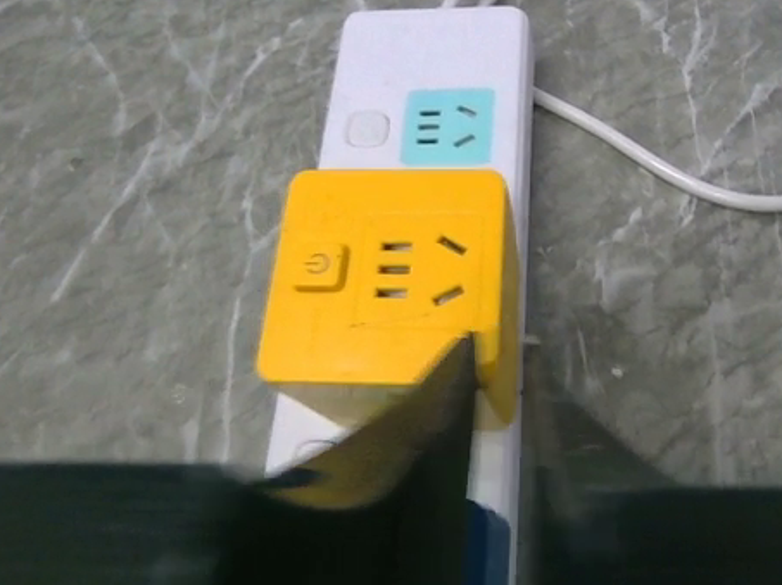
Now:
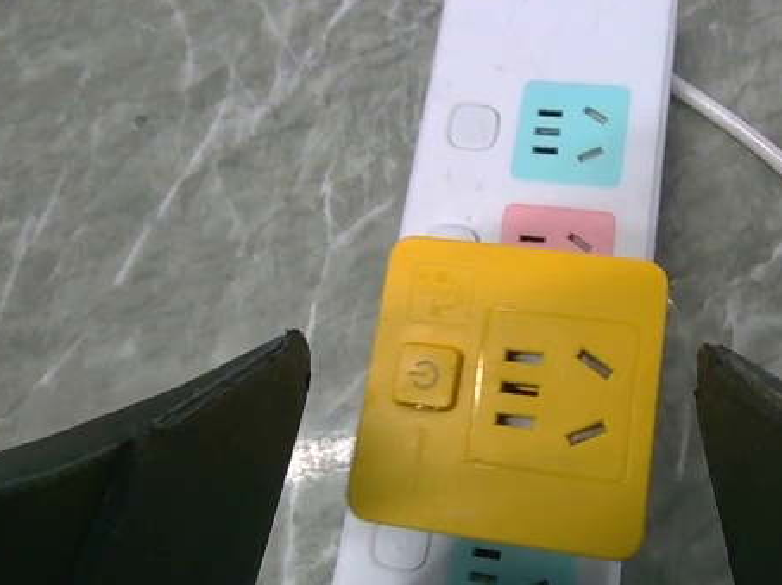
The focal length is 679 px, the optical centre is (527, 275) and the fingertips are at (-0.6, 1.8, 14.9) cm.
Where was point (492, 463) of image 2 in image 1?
[375, 325]
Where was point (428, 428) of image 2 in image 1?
[322, 306]
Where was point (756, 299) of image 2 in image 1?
[620, 255]
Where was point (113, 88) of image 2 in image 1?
[50, 139]
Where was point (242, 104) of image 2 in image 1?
[170, 142]
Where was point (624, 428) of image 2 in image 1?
[477, 288]
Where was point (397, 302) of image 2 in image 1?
[295, 218]
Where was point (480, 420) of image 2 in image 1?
[363, 294]
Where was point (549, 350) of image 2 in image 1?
[416, 240]
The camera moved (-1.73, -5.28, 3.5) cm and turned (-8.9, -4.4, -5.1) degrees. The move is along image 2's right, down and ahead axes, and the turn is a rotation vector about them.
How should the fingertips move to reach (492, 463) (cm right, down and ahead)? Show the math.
Match in image 1: (375, 325)
Lens distortion: small
With the camera's turn undone = (375, 325) rotated by (8.9, 4.4, 5.1) degrees = (430, 208)
Disparity in y = 208 - 463 = -255 px
Pixels from centre = 208 - 275 = -67 px
Depth = (focal length · move down - pixels from centre · move ahead) / disparity = (679 · (-5.28) - (-67) · 3.5) / (-255) = (-3585.12 - (-234.5)) / (-255) = -3350.62 / (-255) = 13.1 cm
Right of the camera = (x - centre x) · depth / focal length = (492 - 527) · 13.1 / 679 = -0.7 cm
Down from the camera = (y - centre y) · depth / focal length = (463 - 275) · 13.1 / 679 = 3.6 cm
Offset = (right, down, depth) - fingertips = (-0.7, 3.6, 13.1) - (-0.6, 1.8, 14.9) = (-0.1, 1.8, -1.8) cm
Between the fingers? maybe
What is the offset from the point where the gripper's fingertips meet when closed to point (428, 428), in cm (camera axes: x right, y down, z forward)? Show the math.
Match in image 1: (322, 306)
Lens distortion: small
With the camera's turn undone = (322, 306) rotated by (8.9, 4.4, 5.1) degrees = (379, 185)
Disparity in y = 185 - 428 = -243 px
Pixels from centre = 185 - 275 = -90 px
Depth = (focal length · move down - pixels from centre · move ahead) / disparity = (679 · (-5.28) - (-90) · 3.5) / (-243) = (-3585.12 - (-315)) / (-243) = -3270.12 / (-243) = 13.5 cm
Right of the camera = (x - centre x) · depth / focal length = (428 - 527) · 13.5 / 679 = -2.0 cm
Down from the camera = (y - centre y) · depth / focal length = (428 - 275) · 13.5 / 679 = 3.0 cm
Offset = (right, down, depth) - fingertips = (-2.0, 3.0, 13.5) - (-0.6, 1.8, 14.9) = (-1.4, 1.2, -1.4) cm
Between the fingers? yes
